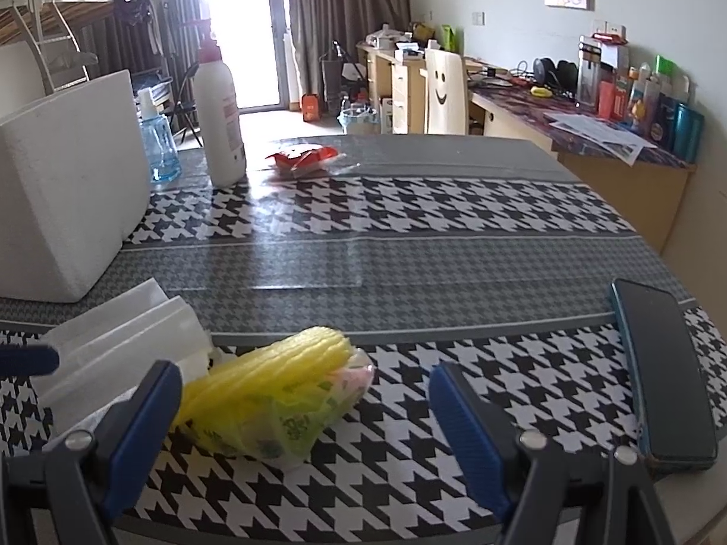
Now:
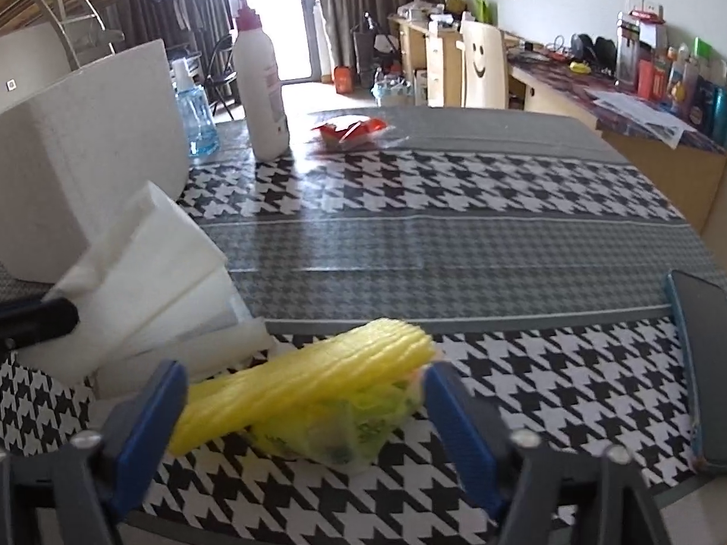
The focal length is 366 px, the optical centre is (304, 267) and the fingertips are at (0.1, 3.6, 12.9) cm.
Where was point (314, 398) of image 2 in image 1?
[242, 395]
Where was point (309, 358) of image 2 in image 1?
[243, 362]
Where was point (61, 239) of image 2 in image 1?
[31, 258]
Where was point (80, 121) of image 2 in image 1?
[51, 146]
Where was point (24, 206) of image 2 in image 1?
out of view
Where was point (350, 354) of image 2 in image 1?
[274, 356]
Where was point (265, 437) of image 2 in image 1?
[204, 432]
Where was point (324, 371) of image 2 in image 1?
[251, 371]
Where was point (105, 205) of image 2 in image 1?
[72, 226]
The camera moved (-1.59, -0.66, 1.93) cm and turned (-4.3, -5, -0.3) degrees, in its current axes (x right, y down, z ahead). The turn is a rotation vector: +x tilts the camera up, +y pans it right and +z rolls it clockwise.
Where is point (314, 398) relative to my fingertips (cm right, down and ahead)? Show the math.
In image 1: (242, 395)
Lens distortion: too large to triangulate
Depth ≈ 12.4 cm
Right of the camera ≈ 0.4 cm
Down from the camera ≈ 4.6 cm
Offset = (right, down, depth) − fingertips = (0.4, 4.6, 12.4) − (0.1, 3.6, 12.9) = (0.3, 1.0, -0.5) cm
Would closing now pinch that exact spot? yes
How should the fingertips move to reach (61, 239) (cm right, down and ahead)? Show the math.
In image 1: (31, 258)
Lens distortion: too large to triangulate
Depth ≈ 23.0 cm
Right of the camera ≈ -18.3 cm
Down from the camera ≈ -2.1 cm
Offset = (right, down, depth) − fingertips = (-18.3, -2.1, 23.0) − (0.1, 3.6, 12.9) = (-18.4, -5.7, 10.1) cm
Would closing now pinch that exact spot? no
